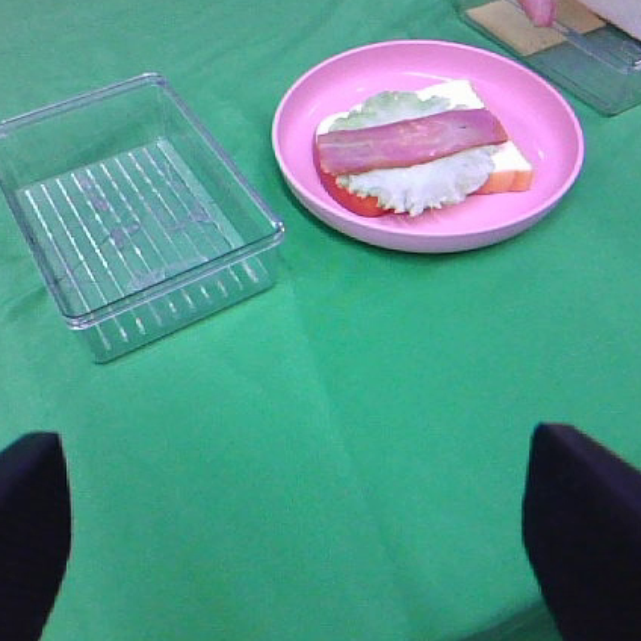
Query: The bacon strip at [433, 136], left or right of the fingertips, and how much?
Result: right by 10.0 cm
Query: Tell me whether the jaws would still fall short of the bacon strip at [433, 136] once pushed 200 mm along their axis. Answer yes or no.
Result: yes
